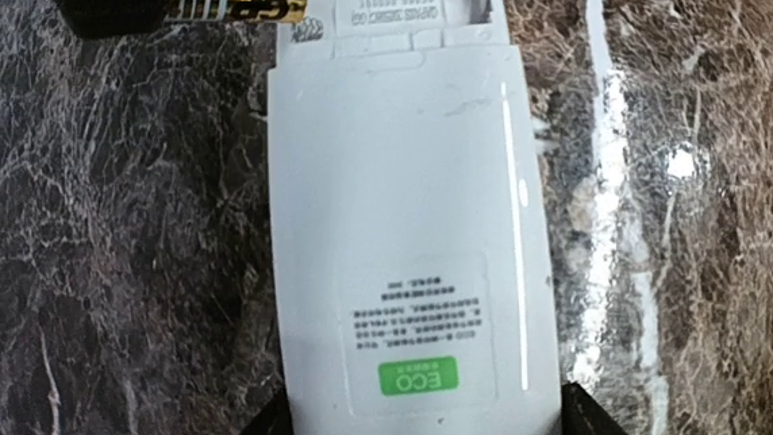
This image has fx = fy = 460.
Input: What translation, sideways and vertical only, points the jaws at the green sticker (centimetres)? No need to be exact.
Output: left by 0 centimeters / up by 2 centimeters
